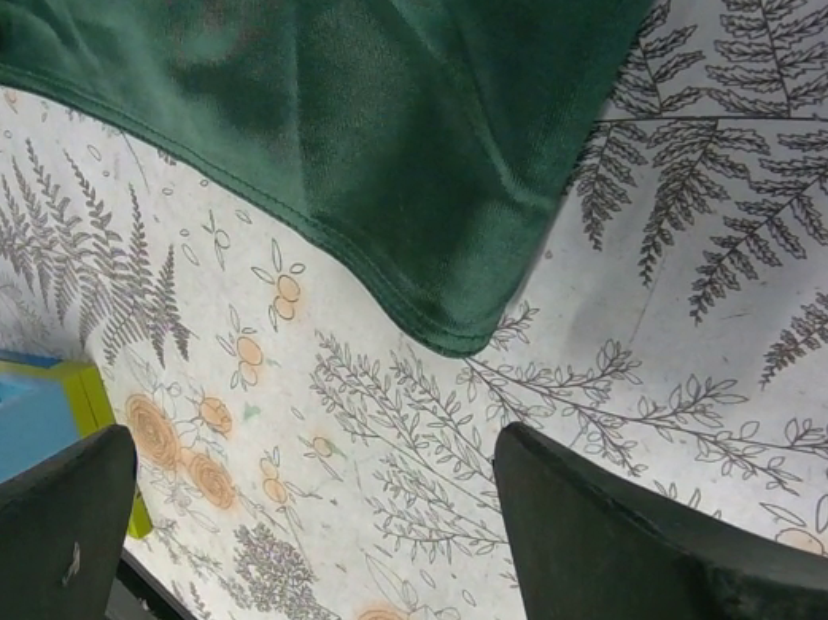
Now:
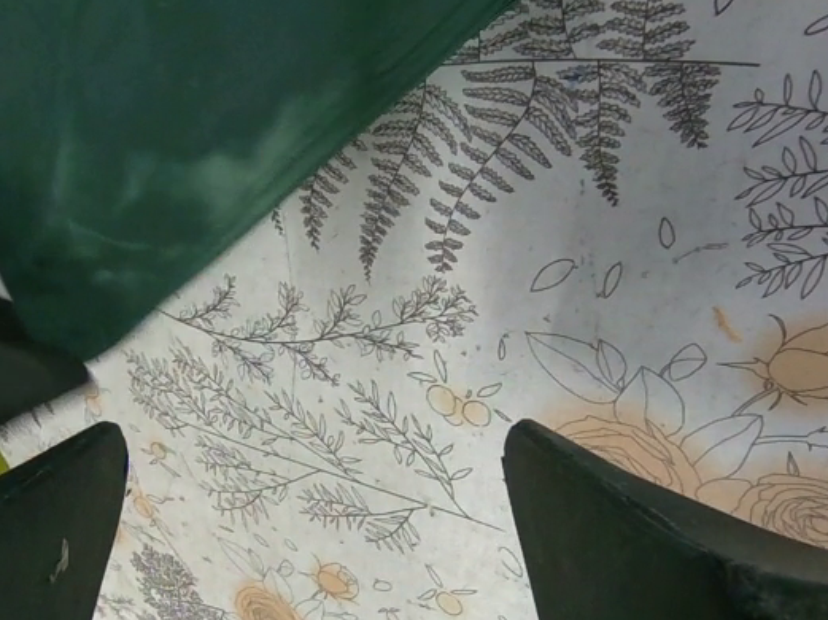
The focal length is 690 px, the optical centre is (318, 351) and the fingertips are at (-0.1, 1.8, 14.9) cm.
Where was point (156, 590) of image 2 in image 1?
[256, 568]
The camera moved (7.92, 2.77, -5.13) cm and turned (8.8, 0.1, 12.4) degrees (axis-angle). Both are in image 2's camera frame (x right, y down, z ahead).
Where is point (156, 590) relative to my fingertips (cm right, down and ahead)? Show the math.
Same point in image 1: (256, 568)
Lens distortion: small
Without the rotation = (256, 568) rotated by (-8.8, -0.1, -12.4) degrees = (314, 700)
Disparity in x = 314 - 156 = 158 px
Pixels from centre = 314 - 318 = -4 px
Depth = (focal length · move right - pixels from centre · move ahead) / disparity = (690 · 7.92 - (-4) · (-5.13)) / 158 = (5464.8 - 20.52) / 158 = 5444.28 / 158 = 34.5 cm
Right of the camera = (x - centre x) · depth / focal length = (156 - 318) · 34.5 / 690 = -8.1 cm
Down from the camera = (y - centre y) · depth / focal length = (590 - 351) · 34.5 / 690 = 11.9 cm
From the fingertips = (right, down, depth) - fingertips = (-8.1, 11.9, 34.5) - (-0.1, 1.8, 14.9) = (-8.0, 10.1, 19.6) cm
Between the fingers? no
